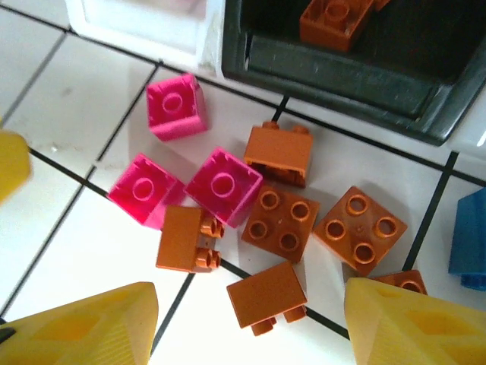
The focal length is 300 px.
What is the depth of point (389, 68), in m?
0.134
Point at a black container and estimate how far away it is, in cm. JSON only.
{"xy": [411, 77], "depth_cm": 13.1}
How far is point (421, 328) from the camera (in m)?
0.070
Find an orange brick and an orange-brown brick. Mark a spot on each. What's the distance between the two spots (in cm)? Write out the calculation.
Orange brick: at (270, 293), depth ~ 13.1 cm
Orange-brown brick: at (358, 228), depth ~ 14.2 cm
Difference in the image plane ~ 5.1 cm
Depth difference = 14.2 - 13.1 = 1.1 cm
Total distance = sqrt(difference in the image plane**2 + depth difference**2) = sqrt(5.1**2 + 1.1**2) = 5.2 cm
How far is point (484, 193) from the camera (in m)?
0.134
